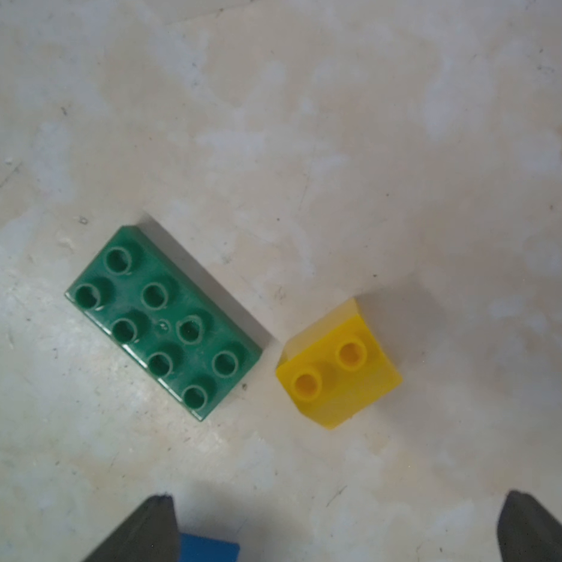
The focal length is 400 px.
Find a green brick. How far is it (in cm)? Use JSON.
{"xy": [135, 295], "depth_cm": 14.0}
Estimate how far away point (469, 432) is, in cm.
15.8
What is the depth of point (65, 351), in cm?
15.2
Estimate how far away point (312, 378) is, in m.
0.13
